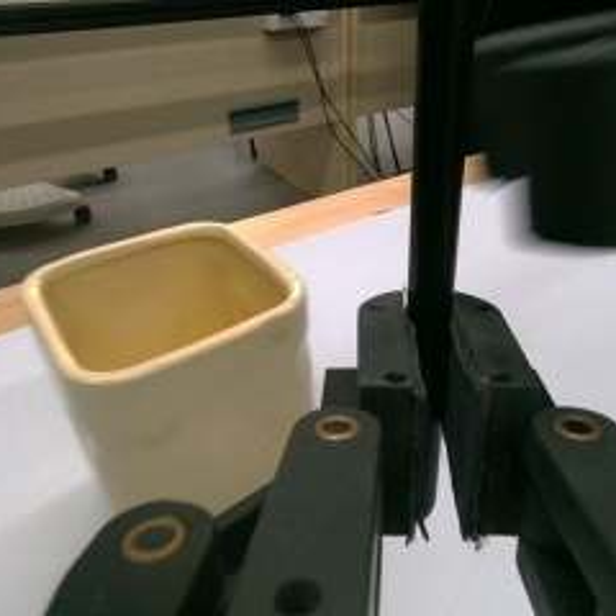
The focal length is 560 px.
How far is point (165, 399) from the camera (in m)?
0.17
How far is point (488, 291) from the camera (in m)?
0.39
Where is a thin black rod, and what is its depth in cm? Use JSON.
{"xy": [445, 188], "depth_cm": 8.2}
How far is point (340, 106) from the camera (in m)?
1.58
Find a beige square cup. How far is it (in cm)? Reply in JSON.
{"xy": [168, 311], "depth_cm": 24.2}
